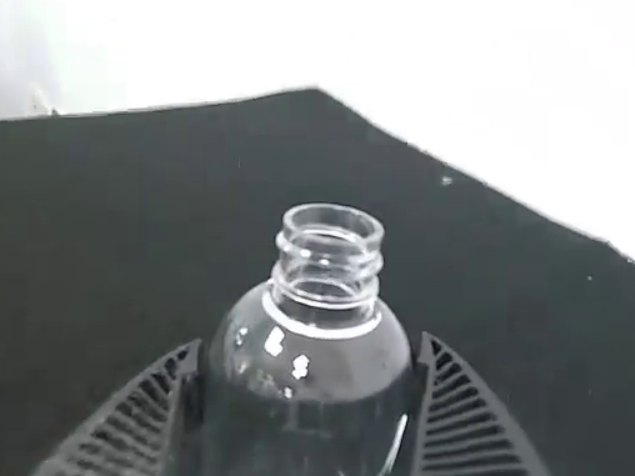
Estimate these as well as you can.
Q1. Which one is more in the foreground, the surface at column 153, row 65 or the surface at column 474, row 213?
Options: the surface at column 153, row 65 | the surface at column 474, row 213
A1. the surface at column 474, row 213

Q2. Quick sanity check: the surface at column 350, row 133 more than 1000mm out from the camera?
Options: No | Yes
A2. No

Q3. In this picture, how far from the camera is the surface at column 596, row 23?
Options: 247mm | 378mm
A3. 378mm

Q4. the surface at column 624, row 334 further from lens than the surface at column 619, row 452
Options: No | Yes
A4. Yes

